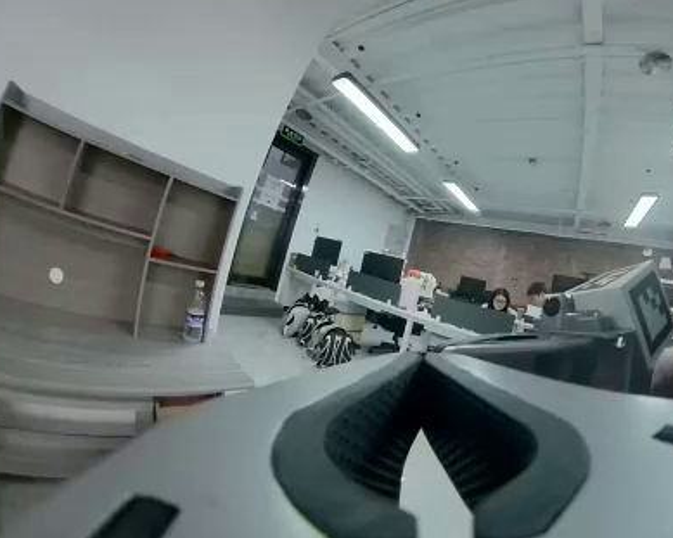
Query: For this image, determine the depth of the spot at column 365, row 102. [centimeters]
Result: I'd estimate 192.3 cm.
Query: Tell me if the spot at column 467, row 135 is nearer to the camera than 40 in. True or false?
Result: False
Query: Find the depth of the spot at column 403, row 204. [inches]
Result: That's 197.4 in.
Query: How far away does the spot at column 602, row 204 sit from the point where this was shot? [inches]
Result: 98.6 in or so.
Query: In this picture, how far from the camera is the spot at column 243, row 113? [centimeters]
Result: 98.9 cm from the camera.
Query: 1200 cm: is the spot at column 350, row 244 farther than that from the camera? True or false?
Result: False
